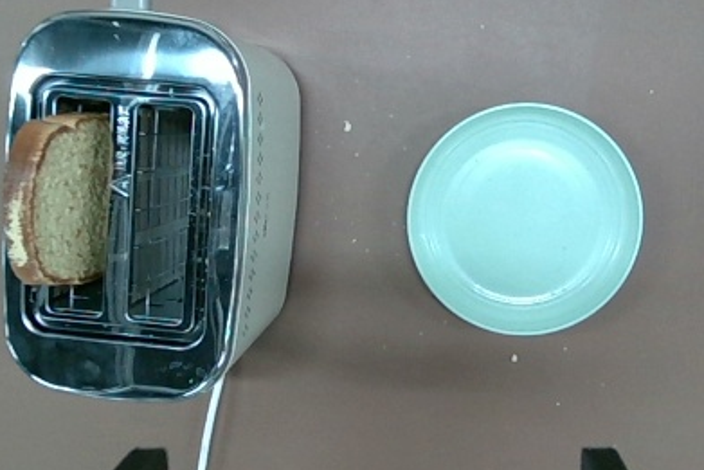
<question>Could a parallel gripper set to 0.49 m close around the mint-green plate at pixel 526,207?
A. No
B. Yes</question>
<answer>B</answer>
<question>How long do you think the bread slice at pixel 58,173 is?
A. 0.10 m
B. 0.33 m
C. 0.18 m</question>
<answer>A</answer>
<question>For my depth test, please say which of the toaster at pixel 197,101 and the mint-green plate at pixel 526,207 is the farther object.
A. the toaster
B. the mint-green plate</question>
<answer>B</answer>
<question>Estimate depth: the bread slice at pixel 58,173.
A. 0.10 m
B. 0.41 m
C. 0.20 m</question>
<answer>B</answer>
